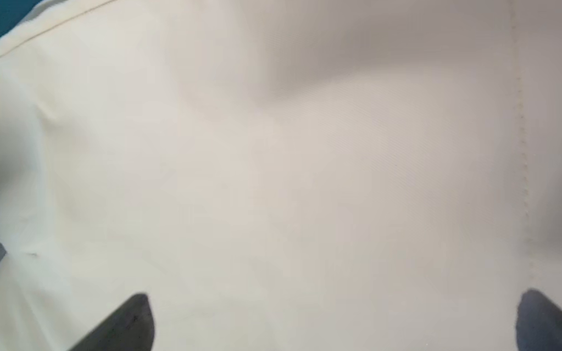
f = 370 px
Seen from the camera, the spot at (79, 85) lies at a depth of 19 cm.
The spot at (287, 287) appears at a camera distance of 17 cm.
The distance separating the spot at (389, 154) and the spot at (287, 287) is roughly 7 cm.
Relative to the camera, the spot at (340, 188) sits at a depth of 14 cm.
